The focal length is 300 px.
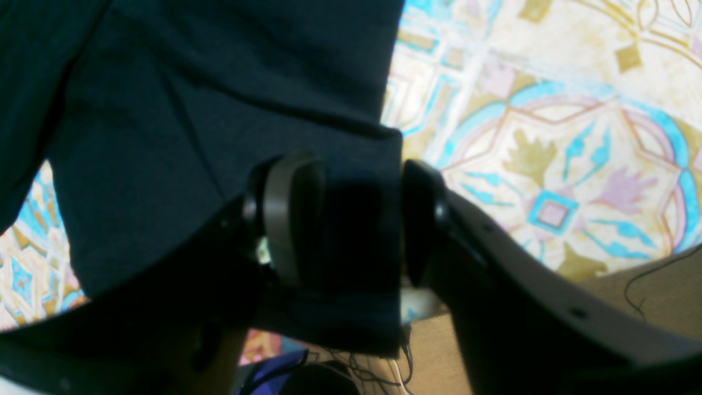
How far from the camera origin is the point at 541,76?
103 millimetres

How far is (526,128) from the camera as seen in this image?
0.107 m

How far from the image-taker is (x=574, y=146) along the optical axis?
10.4 centimetres

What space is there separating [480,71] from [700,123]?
70 millimetres

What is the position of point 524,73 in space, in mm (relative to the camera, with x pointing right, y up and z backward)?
(60, 43, -104)

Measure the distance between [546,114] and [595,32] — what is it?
1.13 inches

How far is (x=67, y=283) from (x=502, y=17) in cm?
26.7

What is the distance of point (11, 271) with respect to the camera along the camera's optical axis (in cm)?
19.8

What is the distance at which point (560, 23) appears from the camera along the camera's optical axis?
0.324ft

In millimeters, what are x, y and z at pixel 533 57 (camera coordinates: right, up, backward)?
(62, 48, -102)

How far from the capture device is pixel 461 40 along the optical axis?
0.107 metres

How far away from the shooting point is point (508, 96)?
10.7 centimetres

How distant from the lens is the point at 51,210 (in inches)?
6.93

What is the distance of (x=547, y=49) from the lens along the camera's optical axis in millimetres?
101

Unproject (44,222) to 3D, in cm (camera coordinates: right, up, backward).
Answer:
(-18.6, -1.5, -18.0)
